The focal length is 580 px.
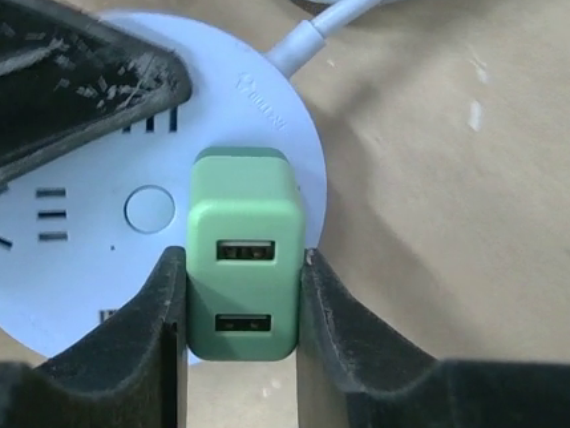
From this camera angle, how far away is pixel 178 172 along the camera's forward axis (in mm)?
156

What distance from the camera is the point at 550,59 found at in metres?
0.19

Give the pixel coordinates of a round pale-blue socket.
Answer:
[63,258]

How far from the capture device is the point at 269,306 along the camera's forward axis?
12.5 centimetres

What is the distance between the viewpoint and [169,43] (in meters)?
0.15

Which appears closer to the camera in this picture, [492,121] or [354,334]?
[354,334]

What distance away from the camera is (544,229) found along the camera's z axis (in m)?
0.19

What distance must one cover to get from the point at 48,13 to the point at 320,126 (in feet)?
0.36

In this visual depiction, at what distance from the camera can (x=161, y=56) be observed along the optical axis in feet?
0.46

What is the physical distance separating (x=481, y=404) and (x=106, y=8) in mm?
249

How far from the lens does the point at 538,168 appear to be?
0.19 metres

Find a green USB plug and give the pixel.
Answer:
[245,250]

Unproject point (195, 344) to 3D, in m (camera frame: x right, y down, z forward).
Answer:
(-0.020, 0.029, 0.126)

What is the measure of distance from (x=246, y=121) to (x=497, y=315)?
102mm

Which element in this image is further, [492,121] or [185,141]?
[492,121]

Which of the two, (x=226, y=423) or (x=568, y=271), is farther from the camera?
(x=226, y=423)

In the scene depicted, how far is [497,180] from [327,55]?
74 mm

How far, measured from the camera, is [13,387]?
0.04 metres

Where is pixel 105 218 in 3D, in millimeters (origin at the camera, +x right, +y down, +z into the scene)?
(-49, 1, 154)
